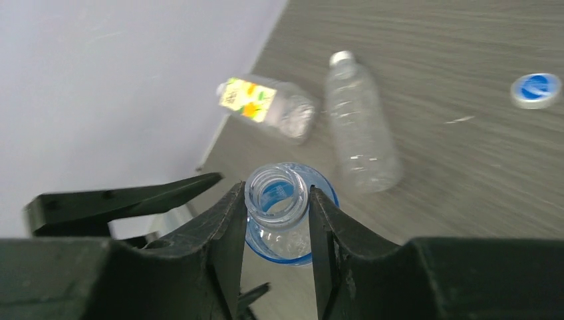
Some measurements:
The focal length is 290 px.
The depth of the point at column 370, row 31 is 428 millimetres.
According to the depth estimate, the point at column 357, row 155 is 309 millimetres from the camera.
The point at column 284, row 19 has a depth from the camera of 587 millimetres.
